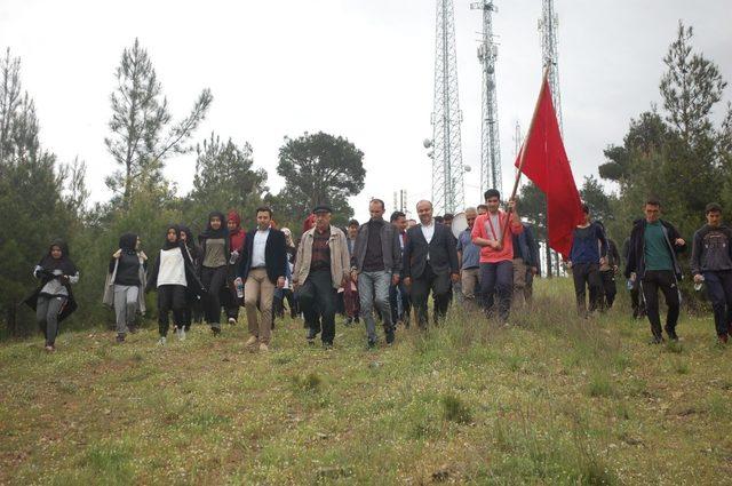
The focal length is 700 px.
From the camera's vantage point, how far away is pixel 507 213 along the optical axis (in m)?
9.95

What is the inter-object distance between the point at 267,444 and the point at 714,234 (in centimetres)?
711

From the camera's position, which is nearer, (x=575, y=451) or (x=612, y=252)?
(x=575, y=451)

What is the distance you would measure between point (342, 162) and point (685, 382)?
139ft

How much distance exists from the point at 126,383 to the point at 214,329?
11.6 ft

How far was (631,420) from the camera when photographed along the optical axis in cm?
616

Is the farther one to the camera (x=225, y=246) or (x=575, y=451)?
(x=225, y=246)

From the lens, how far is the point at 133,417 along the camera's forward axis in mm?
7145

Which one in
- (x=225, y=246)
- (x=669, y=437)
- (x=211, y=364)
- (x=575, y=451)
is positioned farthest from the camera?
(x=225, y=246)

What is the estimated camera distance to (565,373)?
7848 millimetres

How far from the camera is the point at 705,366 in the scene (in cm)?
831

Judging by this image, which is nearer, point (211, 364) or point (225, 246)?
point (211, 364)

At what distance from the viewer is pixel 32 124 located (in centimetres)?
2908

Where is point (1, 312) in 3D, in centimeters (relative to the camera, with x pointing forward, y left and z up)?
(2044, 1056, -202)

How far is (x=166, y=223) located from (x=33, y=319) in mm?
5476

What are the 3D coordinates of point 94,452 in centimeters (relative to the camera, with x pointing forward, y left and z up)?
(584, 225, -173)

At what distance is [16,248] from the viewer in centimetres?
1955

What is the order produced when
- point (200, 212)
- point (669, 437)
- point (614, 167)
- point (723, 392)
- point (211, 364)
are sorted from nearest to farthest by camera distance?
point (669, 437), point (723, 392), point (211, 364), point (200, 212), point (614, 167)

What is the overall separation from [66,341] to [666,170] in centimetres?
1303

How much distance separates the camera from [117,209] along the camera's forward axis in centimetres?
2623

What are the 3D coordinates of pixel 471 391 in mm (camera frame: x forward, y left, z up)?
(6660, -1000, -1405)

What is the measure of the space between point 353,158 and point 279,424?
43.0 metres

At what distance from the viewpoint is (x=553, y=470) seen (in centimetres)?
461
